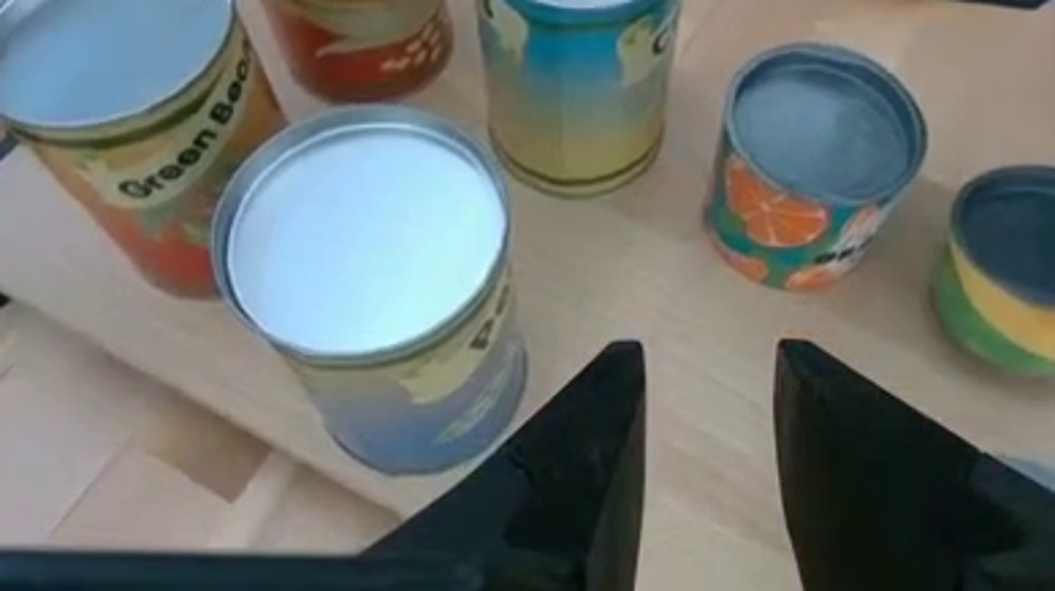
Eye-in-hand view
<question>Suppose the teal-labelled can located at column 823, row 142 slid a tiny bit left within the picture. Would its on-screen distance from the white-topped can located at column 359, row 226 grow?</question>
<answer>No</answer>
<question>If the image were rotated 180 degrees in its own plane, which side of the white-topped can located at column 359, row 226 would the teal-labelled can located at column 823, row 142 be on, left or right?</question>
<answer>Left</answer>
